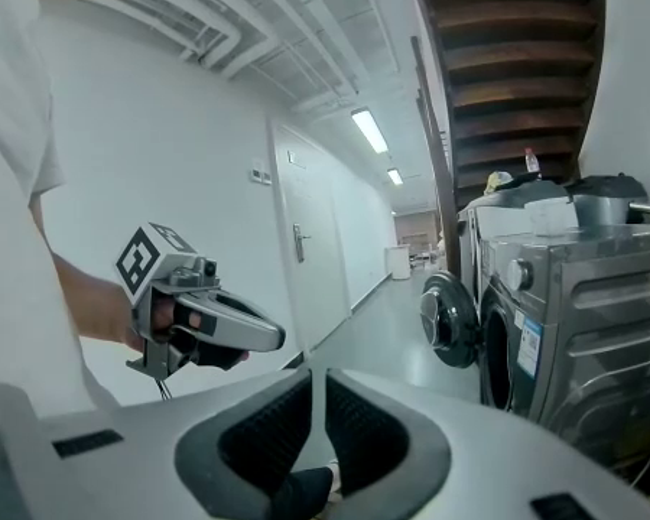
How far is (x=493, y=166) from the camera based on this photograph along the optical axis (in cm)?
163.8

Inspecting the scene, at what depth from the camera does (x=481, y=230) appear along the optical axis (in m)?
1.041

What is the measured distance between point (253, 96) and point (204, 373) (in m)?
2.024

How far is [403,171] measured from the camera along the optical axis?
13.455 feet

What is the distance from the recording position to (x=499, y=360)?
0.667 meters

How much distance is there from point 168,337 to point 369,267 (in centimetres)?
349.4

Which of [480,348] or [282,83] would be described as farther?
[282,83]

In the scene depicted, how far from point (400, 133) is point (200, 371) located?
12.681ft

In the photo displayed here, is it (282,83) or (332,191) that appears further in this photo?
(332,191)

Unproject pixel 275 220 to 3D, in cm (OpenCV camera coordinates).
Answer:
(-38.4, -30.8, 165.2)

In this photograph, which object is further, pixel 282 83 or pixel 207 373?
pixel 282 83

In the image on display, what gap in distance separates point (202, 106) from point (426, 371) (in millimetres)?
2283

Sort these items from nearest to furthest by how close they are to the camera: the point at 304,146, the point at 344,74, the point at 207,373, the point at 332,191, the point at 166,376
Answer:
the point at 166,376
the point at 207,373
the point at 344,74
the point at 304,146
the point at 332,191

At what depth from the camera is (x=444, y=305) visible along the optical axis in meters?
0.934

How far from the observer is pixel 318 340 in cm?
197.8

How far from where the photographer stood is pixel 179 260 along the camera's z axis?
0.190m

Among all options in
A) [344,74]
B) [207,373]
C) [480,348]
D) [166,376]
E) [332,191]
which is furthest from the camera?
[332,191]

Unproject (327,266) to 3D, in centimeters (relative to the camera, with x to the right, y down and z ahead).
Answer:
(2.3, 6.8, 229.2)

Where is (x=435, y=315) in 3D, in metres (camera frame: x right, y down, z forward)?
(0.512, 0.255, 0.932)

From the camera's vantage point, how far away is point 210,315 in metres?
0.174

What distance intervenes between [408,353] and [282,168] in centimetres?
186.5

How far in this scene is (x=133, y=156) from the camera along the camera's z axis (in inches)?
30.26

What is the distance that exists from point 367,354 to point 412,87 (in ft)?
9.013
